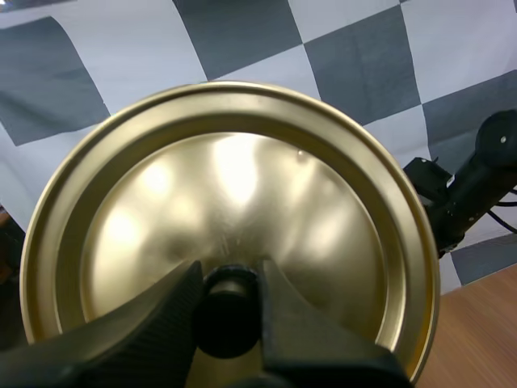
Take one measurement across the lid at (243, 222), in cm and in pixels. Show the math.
True size ~ 17.9 cm
Endpoints: (40, 201), (433, 242)
Size in pixels = sqrt((433 - 40)**2 + (242 - 201)**2) = 395 px
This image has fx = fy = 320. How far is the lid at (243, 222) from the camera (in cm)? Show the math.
Depth = focal length * true size / size in pixels = 320 * 17.9 / 395 = 14.5 cm
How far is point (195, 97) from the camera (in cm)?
14.6
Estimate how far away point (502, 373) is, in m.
0.495
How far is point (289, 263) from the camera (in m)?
0.149
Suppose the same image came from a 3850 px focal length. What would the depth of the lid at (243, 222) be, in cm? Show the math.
Depth = focal length * true size / size in pixels = 3850 * 17.9 / 395 = 174.5 cm
